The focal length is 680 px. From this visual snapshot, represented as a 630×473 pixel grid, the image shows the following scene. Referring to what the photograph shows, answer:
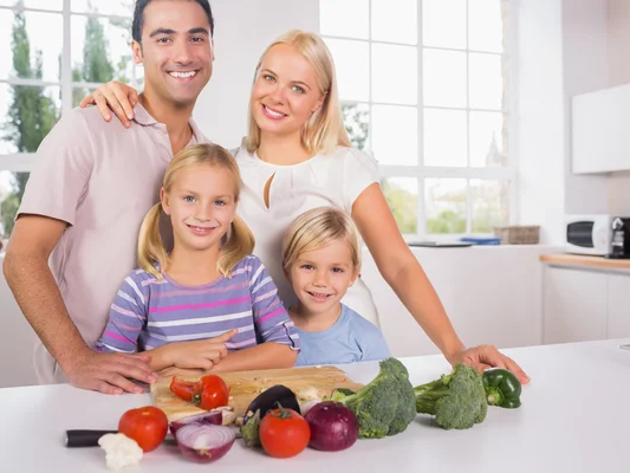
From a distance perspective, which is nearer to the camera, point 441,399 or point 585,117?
point 441,399

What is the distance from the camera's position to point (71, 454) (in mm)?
1010

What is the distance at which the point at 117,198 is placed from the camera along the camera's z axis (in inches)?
73.7

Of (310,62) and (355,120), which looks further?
(355,120)

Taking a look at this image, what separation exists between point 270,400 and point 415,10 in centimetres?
444

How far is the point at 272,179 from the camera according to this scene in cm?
209

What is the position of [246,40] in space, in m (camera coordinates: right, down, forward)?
(-0.41, -1.16, 4.06)

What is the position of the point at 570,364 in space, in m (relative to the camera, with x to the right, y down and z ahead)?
(0.60, 0.30, 1.60)

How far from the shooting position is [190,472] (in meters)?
0.95

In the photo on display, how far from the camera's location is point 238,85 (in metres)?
4.03

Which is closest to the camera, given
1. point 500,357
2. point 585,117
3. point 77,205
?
point 500,357

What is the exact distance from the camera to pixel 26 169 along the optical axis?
3867mm

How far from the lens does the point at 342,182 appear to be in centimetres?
212

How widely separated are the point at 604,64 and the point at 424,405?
14.6ft

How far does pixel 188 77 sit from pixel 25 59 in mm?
2410

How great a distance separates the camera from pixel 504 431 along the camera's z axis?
1.14 meters

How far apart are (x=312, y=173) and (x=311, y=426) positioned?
3.92 feet

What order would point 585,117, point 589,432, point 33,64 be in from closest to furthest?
point 589,432
point 33,64
point 585,117

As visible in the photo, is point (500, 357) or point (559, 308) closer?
point (500, 357)

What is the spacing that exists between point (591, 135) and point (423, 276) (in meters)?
3.12

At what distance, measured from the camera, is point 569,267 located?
4.43 meters

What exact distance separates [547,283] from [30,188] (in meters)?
3.67

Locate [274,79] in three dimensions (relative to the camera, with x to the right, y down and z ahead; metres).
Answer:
(-0.12, -0.46, 2.02)
